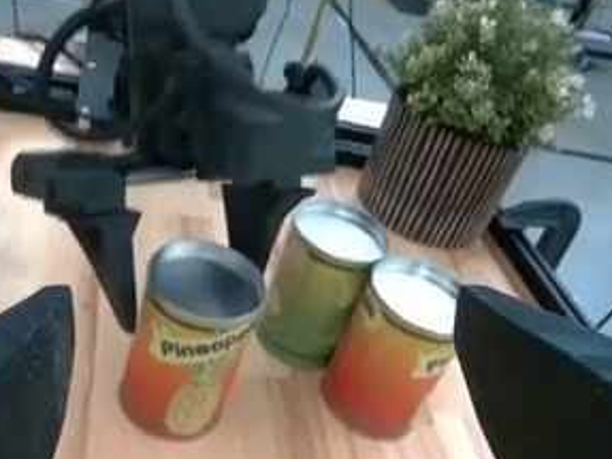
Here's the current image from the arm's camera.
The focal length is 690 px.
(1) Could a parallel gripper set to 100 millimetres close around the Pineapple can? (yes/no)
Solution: Yes.
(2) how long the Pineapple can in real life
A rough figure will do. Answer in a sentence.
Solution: My estimate is 116 millimetres.
